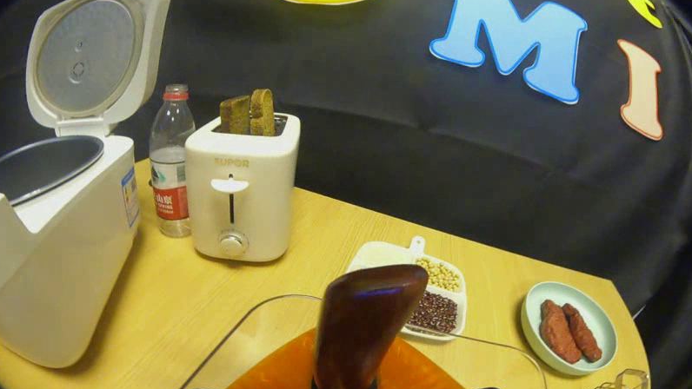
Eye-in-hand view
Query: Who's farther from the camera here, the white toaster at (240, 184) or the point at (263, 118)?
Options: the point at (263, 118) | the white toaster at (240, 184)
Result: the point at (263, 118)
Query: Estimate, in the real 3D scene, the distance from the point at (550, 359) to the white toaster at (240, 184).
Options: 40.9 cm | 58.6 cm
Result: 40.9 cm
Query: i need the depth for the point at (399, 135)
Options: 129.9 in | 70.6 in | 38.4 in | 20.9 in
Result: 20.9 in
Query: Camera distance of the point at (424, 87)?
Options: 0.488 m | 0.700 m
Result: 0.488 m
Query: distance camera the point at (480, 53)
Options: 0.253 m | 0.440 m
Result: 0.440 m
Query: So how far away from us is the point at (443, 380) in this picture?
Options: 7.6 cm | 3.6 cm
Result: 7.6 cm
